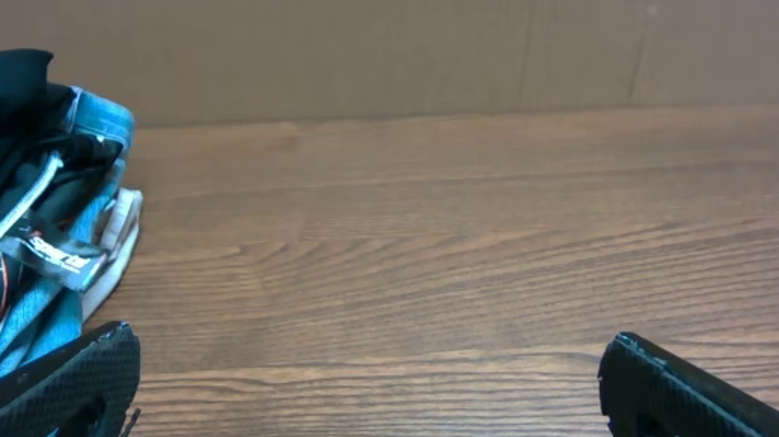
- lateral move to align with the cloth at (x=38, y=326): 0.182 meters left
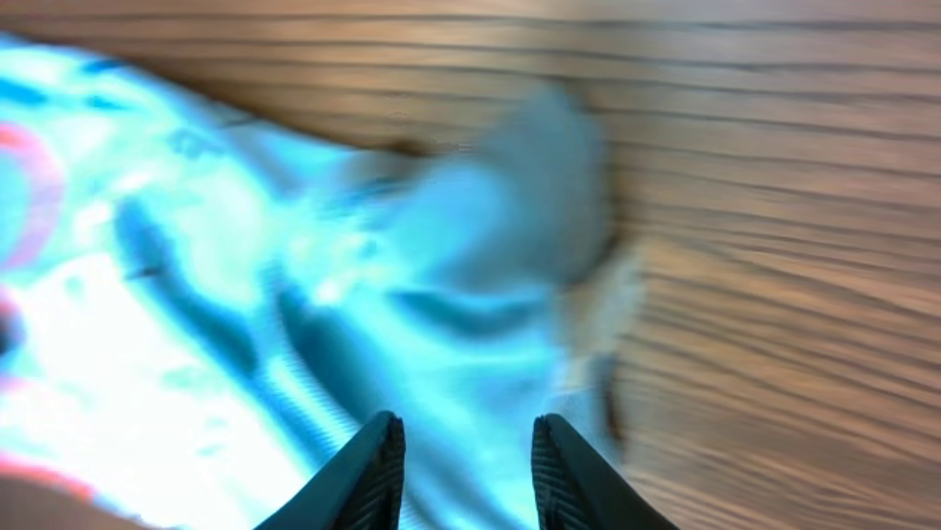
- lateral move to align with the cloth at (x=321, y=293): 0.048 meters left
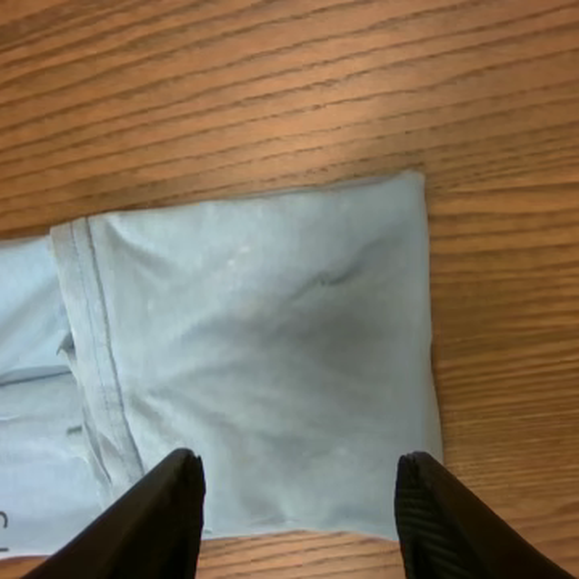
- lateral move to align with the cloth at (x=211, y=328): 0.044 meters left
